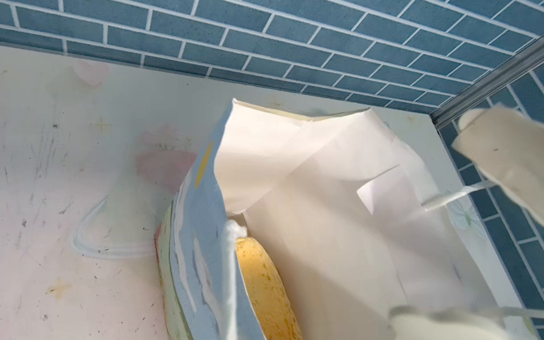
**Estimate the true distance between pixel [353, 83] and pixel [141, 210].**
521 millimetres

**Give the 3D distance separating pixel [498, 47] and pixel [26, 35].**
878 millimetres

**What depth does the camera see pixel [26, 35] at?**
392 millimetres

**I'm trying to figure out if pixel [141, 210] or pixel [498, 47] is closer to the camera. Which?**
pixel [141, 210]

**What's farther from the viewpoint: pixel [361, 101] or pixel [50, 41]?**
pixel [361, 101]

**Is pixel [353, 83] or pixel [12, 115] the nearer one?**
pixel [12, 115]

